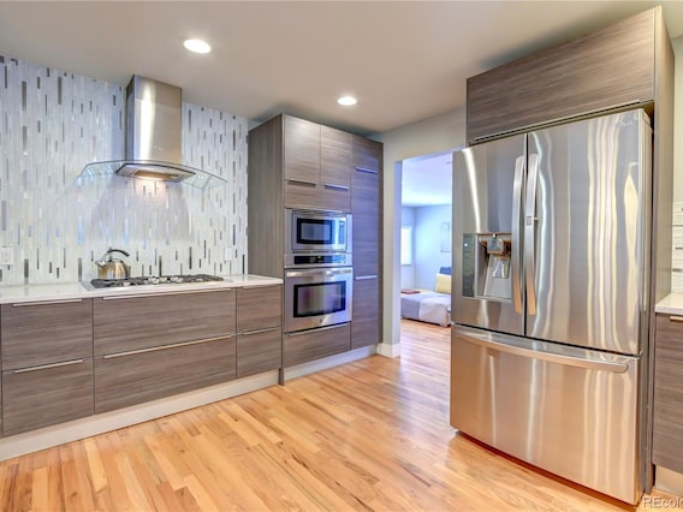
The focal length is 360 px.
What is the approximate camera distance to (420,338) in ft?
16.2

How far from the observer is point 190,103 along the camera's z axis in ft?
10.3

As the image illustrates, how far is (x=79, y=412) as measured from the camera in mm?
2142

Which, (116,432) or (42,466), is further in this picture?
(116,432)

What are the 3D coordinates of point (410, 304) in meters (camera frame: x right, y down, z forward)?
(1.20, 0.84, 6.31)

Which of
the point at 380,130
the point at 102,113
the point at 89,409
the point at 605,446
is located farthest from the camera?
the point at 380,130

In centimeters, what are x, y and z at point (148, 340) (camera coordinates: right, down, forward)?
(-128, 56, 239)

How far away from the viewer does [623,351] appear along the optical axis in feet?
5.62

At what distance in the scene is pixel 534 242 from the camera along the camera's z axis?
6.32ft

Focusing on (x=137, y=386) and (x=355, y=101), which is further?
(x=355, y=101)

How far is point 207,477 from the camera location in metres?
1.87

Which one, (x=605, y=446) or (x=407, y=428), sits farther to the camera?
(x=407, y=428)

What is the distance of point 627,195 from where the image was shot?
169cm

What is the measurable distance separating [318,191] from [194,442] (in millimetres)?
2199

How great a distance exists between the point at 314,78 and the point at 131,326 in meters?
2.13

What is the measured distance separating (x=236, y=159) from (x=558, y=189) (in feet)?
8.93

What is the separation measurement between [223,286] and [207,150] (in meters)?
1.35

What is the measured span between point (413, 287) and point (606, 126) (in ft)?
27.1

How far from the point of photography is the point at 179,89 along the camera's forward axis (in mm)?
2801

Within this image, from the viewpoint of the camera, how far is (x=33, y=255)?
7.95 feet

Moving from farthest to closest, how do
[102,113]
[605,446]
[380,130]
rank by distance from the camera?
[380,130]
[102,113]
[605,446]

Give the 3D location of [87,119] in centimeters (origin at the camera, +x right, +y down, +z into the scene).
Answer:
(-187, -100, 263)

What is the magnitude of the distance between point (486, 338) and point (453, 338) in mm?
233
